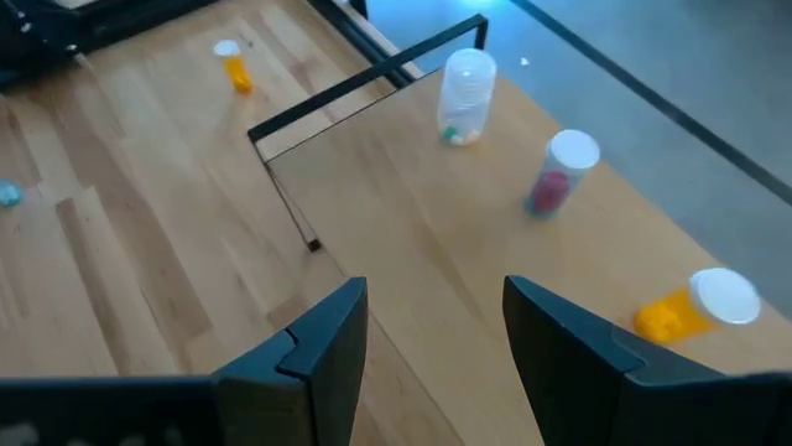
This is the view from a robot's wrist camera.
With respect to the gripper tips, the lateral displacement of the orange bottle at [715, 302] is 13.0 cm right.
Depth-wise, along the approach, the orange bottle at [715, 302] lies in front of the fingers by 6.0 cm.
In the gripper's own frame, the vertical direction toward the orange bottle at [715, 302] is down.
